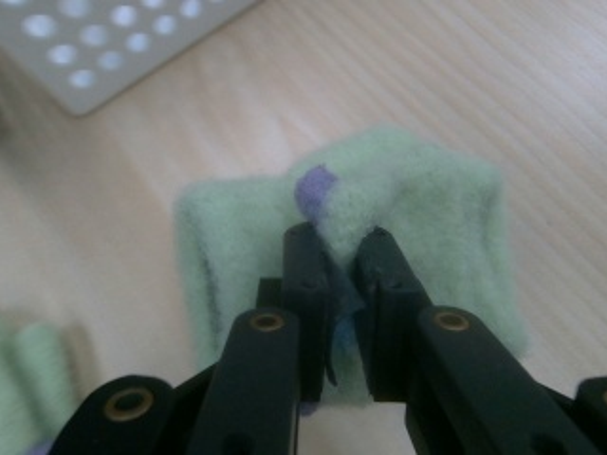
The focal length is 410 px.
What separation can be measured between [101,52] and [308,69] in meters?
0.096

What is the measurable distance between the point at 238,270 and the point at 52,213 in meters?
0.115

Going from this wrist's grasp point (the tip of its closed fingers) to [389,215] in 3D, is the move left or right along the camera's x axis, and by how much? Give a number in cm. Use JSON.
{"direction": "right", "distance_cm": 1.9}

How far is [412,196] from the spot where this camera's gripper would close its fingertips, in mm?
37

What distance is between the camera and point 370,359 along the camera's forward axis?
77 mm

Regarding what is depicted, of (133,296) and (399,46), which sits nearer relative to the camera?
(133,296)

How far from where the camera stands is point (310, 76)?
20.7 cm

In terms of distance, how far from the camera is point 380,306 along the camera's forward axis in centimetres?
7.6

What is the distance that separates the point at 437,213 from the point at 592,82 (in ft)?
0.451

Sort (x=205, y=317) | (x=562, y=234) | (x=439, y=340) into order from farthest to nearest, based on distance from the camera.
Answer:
(x=562, y=234), (x=205, y=317), (x=439, y=340)

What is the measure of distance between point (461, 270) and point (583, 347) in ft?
0.238

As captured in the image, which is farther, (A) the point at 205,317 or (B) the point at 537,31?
(B) the point at 537,31

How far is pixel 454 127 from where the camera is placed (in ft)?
0.642

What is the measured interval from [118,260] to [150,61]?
0.320ft

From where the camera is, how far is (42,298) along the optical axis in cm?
17.4

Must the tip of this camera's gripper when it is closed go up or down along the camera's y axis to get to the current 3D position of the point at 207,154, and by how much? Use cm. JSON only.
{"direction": "up", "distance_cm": 4.1}

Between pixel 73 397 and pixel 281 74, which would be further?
pixel 281 74

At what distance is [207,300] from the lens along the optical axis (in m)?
0.150

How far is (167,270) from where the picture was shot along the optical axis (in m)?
0.177

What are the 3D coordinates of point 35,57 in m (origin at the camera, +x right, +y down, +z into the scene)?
(-0.111, -0.070, 0.166)

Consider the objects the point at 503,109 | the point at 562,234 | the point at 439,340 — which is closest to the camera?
the point at 439,340

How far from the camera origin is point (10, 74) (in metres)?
0.211

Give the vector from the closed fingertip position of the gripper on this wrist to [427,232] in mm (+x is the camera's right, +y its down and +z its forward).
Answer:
(33, -5, 19)

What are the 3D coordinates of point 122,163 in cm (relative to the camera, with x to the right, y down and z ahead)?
(-8.6, -3.0, 19.3)

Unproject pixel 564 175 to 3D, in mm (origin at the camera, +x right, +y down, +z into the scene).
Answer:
(117, -23, 187)

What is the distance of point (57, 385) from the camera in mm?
153

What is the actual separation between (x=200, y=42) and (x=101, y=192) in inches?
3.69
